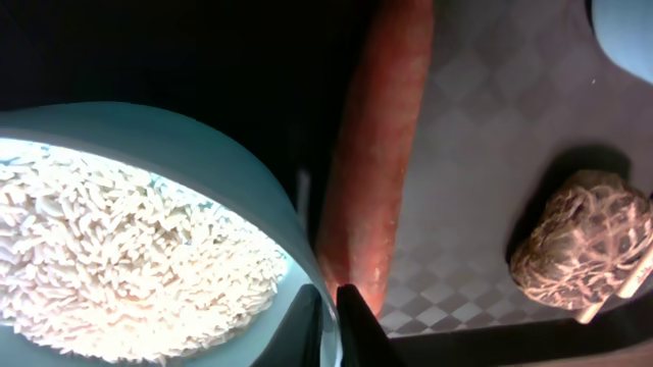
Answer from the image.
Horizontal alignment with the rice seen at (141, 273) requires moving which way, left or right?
left

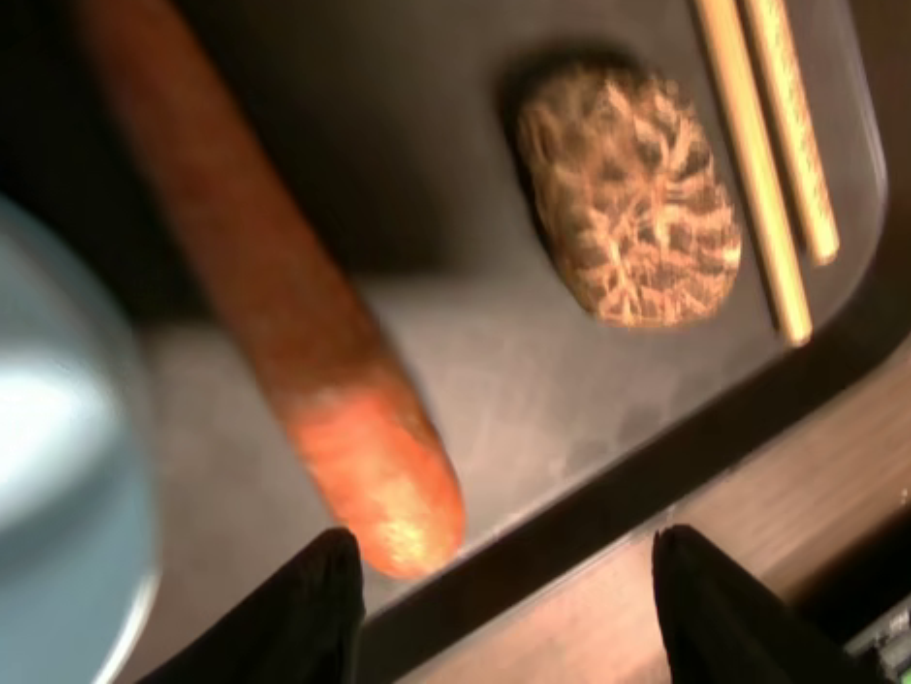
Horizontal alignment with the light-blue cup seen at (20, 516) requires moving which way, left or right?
left

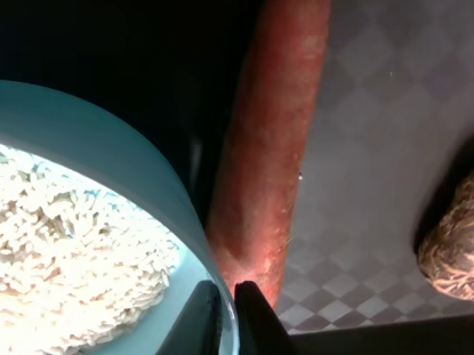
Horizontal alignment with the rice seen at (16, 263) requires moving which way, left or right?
left

